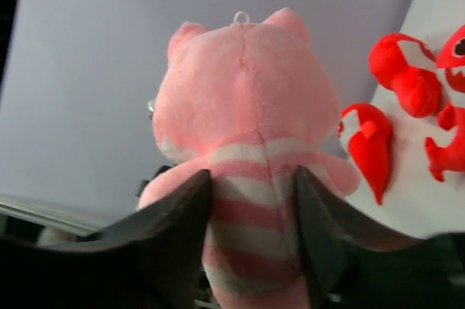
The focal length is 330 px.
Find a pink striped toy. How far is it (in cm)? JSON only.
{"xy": [248, 108], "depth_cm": 16.2}
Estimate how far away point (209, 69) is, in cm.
17.5
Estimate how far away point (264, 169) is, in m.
0.14
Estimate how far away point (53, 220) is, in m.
0.89
